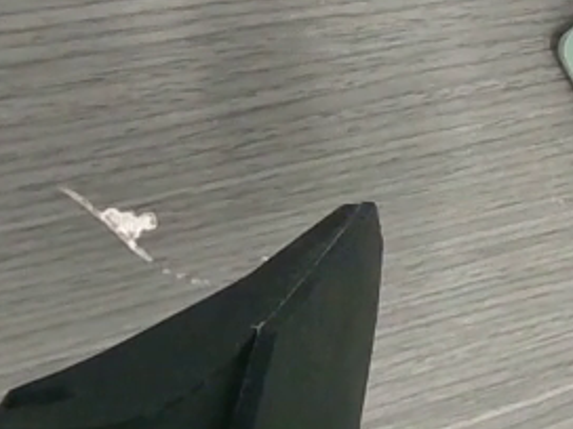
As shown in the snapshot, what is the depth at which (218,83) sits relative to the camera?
206 mm

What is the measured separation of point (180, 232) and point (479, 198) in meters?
0.070

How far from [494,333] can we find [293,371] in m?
0.145

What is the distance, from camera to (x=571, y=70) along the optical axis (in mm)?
217

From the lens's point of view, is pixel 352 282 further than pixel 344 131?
No

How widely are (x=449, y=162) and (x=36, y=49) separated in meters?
0.093

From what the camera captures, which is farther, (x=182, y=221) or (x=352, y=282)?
(x=182, y=221)

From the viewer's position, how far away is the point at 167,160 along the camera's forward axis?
0.208m

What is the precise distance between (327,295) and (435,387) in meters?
0.129

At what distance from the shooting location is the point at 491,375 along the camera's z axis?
23.8cm

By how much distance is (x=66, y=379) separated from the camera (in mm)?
89

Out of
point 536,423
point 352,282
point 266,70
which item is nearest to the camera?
point 352,282

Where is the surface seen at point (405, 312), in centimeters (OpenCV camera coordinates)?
(3.0, 2.4, 22.8)

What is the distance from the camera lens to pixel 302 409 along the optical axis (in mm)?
105

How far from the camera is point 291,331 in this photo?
9.9 cm

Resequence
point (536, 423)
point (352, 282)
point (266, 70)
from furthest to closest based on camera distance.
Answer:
1. point (536, 423)
2. point (266, 70)
3. point (352, 282)

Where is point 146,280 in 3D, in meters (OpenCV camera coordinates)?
(-0.029, 0.014, 0.215)

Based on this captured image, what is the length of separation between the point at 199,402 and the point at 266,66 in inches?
5.44

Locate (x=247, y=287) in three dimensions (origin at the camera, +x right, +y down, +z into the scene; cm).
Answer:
(-0.4, 0.8, 11.4)

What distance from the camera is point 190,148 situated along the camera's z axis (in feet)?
0.684

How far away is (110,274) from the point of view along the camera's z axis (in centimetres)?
21.3

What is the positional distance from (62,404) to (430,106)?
0.152 m
